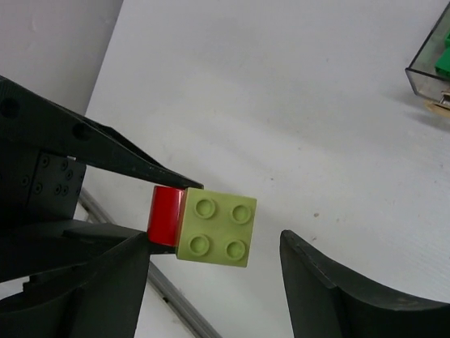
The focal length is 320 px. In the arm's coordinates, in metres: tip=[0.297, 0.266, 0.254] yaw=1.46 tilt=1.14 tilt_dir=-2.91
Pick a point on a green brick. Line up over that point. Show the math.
Green brick: at (216, 226)
Spot straight below the gripper: (214, 238)
Offset right in the picture ≈ 0.006 m
Offset up in the picture ≈ 0.005 m
Picture right, in the arm's axes = (cos(yaw), sin(yaw)) = (cos(1.46), sin(1.46)) = (0.111, 0.994)
Picture up, in the arm's axes = (-sin(yaw), cos(yaw)) = (-0.994, 0.111)
Move = offset right × picture right + offset up × picture up = 0.006 × (0.111, 0.994) + 0.005 × (-0.994, 0.111) = (-0.004, 0.007) m
Target = tip + move = (0.297, 0.266) + (-0.004, 0.007) = (0.293, 0.273) m
Distance to move = √((-0.004)² + 0.007²) = 0.008 m
Already lined up (within 0.02 m)? 0.008 < 0.02, so yes
